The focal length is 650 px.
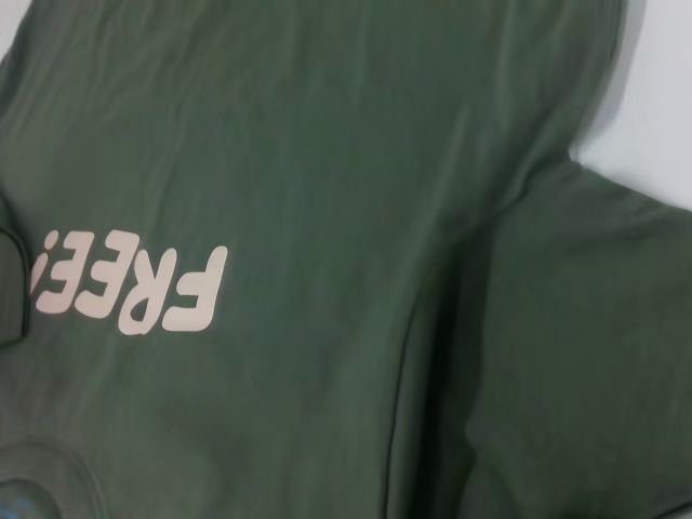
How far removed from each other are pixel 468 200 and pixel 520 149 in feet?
0.094

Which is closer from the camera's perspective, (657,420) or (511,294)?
(657,420)

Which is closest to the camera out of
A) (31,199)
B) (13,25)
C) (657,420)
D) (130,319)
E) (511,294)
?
(657,420)

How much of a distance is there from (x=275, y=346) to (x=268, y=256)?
48 mm

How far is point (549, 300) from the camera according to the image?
9.44 inches

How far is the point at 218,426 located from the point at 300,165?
0.134 m

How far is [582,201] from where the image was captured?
24.8 cm

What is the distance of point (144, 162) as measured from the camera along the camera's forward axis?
40.7 cm

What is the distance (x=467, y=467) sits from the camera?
23.2 cm

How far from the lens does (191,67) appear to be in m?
0.419

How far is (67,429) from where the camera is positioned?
1.151 ft

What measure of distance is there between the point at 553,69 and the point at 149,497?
0.259 m

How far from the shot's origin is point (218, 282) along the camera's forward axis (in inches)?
13.15

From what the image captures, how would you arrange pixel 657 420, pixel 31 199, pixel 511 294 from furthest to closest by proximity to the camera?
pixel 31 199 → pixel 511 294 → pixel 657 420

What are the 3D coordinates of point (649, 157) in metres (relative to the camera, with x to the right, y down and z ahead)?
(0.110, -0.039, 0.246)

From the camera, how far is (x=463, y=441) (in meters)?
0.236

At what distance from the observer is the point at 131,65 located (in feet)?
1.505

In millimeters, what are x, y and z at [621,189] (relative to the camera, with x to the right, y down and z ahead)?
(99, -27, 243)

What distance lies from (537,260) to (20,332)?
31.8 centimetres

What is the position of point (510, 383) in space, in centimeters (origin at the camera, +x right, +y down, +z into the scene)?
(5.7, 4.3, 23.6)

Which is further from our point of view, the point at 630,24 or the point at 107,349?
the point at 107,349

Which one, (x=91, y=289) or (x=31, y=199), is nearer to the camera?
(x=91, y=289)

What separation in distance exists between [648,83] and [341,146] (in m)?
0.139
